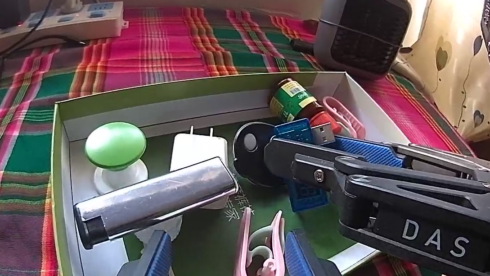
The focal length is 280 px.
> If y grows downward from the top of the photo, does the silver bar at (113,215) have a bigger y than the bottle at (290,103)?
yes
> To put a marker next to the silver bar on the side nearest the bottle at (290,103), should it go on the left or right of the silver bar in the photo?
right
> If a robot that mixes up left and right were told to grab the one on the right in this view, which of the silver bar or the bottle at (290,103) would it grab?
the silver bar
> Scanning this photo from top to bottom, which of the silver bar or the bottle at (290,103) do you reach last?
the silver bar
